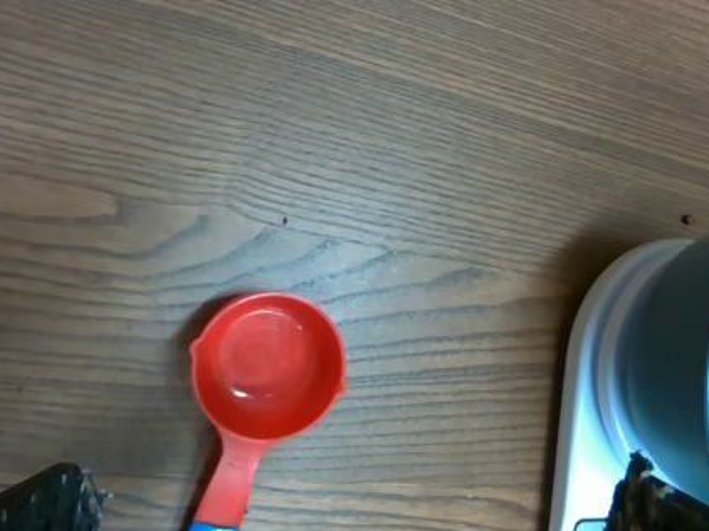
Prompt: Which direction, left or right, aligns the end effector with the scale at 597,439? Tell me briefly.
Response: That's right.

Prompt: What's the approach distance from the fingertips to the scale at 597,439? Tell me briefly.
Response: 16.1cm ahead.

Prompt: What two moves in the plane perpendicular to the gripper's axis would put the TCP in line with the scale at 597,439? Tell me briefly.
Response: The gripper should go 12.9cm to the right and 12.3cm down.

